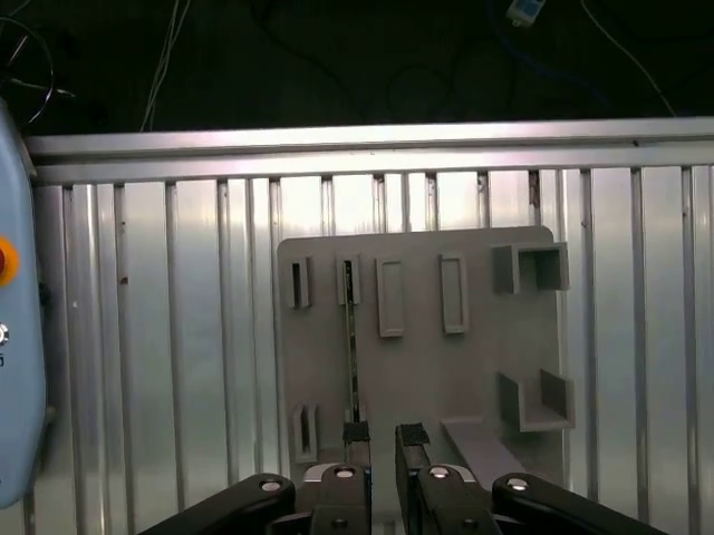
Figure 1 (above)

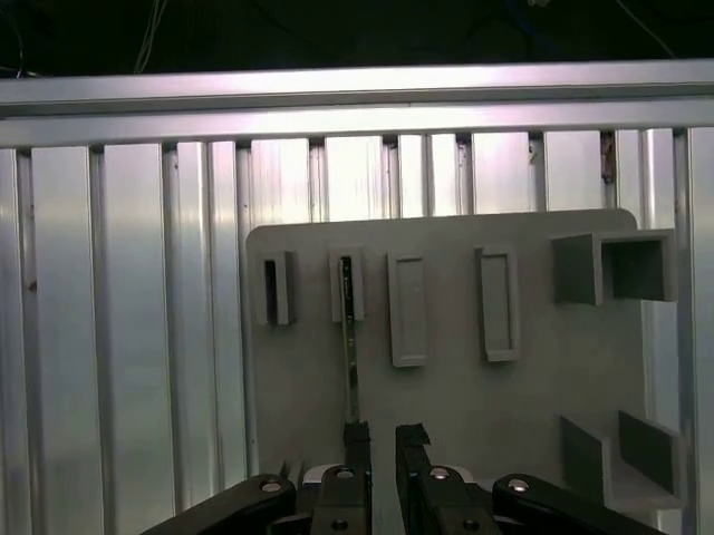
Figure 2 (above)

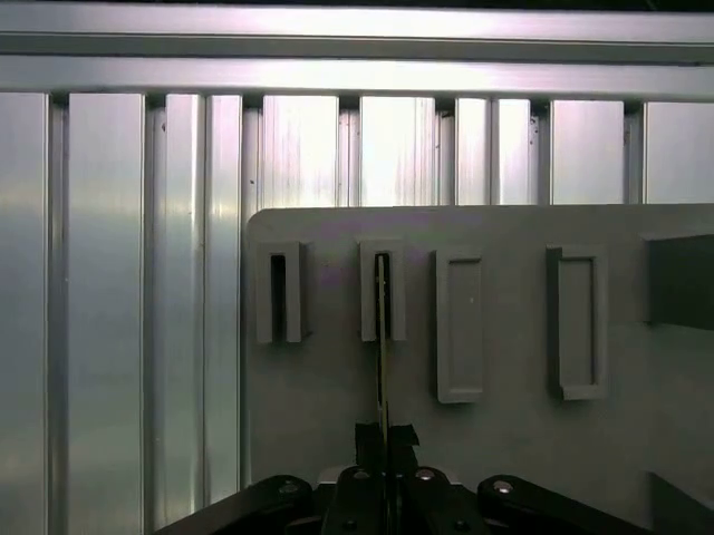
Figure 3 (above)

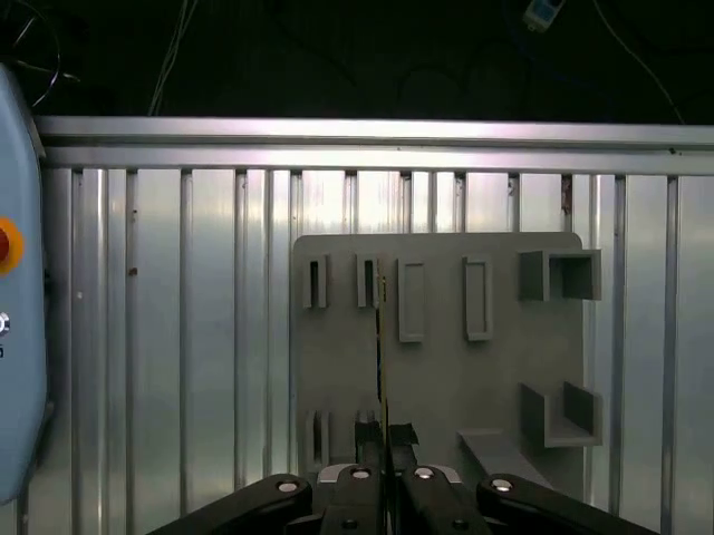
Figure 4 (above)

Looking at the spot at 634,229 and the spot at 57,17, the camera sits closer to the spot at 634,229.
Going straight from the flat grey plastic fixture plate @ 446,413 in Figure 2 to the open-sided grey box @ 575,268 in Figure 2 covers 97 mm.
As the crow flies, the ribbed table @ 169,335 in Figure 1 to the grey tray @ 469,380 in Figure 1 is 231 mm.
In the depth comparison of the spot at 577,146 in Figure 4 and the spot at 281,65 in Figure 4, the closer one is the spot at 577,146 in Figure 4.
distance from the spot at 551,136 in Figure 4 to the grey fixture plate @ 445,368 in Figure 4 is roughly 187 mm
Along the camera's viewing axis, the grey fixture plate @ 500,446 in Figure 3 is 176 mm out.
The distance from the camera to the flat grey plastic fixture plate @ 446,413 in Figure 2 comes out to 231 mm.
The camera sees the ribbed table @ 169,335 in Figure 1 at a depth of 337 mm.
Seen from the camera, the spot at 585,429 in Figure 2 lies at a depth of 209 mm.
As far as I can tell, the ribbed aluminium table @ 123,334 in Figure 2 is 238 mm from the camera.
